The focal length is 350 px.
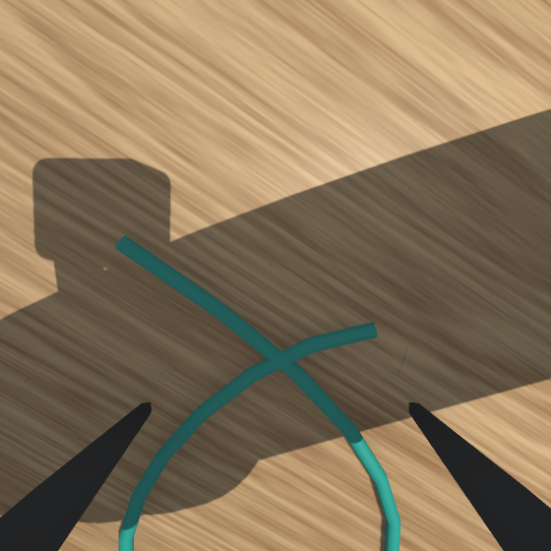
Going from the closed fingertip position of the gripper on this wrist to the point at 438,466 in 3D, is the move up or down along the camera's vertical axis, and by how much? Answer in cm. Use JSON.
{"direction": "down", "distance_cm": 2.9}

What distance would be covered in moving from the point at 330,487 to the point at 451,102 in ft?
0.516

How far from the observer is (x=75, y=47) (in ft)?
0.389

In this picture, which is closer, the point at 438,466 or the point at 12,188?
the point at 12,188

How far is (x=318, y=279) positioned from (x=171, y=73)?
9.0 centimetres

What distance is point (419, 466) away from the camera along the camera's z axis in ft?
0.475

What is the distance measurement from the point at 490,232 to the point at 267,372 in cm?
10.0

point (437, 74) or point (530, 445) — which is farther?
point (530, 445)

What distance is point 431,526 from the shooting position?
0.149 meters

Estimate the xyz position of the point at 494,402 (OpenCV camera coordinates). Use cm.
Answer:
(8.9, 5.2, 14.1)

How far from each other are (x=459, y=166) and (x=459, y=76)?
31mm

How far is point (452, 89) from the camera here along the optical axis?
0.405 ft

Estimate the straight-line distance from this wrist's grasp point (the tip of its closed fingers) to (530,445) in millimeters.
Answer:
107

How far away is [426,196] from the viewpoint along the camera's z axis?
0.129 metres

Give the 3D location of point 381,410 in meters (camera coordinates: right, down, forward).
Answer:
(0.043, 0.055, 0.141)

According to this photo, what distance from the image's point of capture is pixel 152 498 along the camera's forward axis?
144 millimetres

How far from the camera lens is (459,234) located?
131 mm

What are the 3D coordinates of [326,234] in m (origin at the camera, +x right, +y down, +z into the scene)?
(0.019, -0.015, 0.130)

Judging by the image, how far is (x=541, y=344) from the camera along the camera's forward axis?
0.454 feet

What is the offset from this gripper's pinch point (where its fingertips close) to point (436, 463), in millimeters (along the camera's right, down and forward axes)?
(66, 28, 10)

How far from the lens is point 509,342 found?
138mm

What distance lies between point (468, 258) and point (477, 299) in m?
0.017

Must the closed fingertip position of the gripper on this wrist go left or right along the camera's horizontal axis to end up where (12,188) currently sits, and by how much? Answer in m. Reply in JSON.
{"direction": "left", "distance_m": 0.096}

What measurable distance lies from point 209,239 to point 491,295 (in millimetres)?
111

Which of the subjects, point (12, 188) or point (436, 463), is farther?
point (436, 463)
